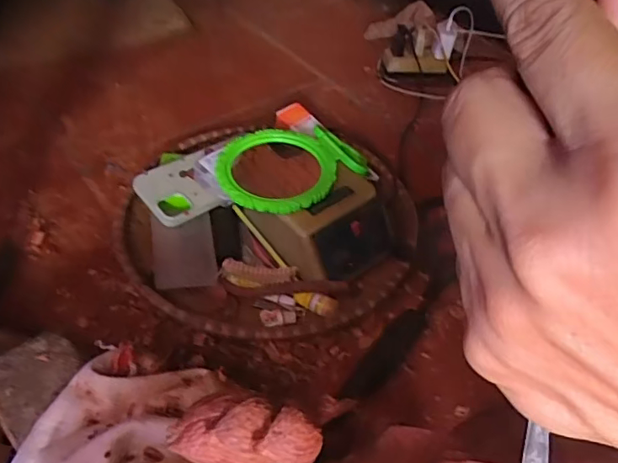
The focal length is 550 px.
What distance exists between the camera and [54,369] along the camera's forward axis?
1.192 ft

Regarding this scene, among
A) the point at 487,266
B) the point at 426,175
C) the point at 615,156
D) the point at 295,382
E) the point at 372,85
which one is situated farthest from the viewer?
the point at 372,85

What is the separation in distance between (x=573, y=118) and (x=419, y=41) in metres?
0.768

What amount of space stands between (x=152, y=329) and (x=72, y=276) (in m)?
0.118

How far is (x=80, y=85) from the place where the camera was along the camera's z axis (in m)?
0.795

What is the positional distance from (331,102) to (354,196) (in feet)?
0.942

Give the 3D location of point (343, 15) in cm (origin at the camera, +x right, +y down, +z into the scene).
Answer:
(6.5, -40.4, 102.3)

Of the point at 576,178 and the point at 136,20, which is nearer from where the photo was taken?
the point at 576,178

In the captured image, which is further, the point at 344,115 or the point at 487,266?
the point at 344,115

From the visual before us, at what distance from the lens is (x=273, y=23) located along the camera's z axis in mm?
980

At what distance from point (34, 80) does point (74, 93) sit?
57mm

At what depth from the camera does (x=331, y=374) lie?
520 mm

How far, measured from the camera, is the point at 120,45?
2.821 feet

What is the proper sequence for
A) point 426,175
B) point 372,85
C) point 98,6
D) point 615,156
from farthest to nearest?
point 98,6, point 372,85, point 426,175, point 615,156

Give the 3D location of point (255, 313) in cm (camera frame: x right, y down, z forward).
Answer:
(-5.4, 8.2, 54.9)

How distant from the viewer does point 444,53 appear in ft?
2.749

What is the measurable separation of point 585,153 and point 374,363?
0.449 meters

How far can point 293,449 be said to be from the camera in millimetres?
173

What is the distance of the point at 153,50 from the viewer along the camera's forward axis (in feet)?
2.828

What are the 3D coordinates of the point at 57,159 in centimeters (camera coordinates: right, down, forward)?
(-32.0, -9.2, 69.7)

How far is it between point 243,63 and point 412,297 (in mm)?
490

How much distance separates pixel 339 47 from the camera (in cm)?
94.2

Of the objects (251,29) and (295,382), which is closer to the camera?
(295,382)
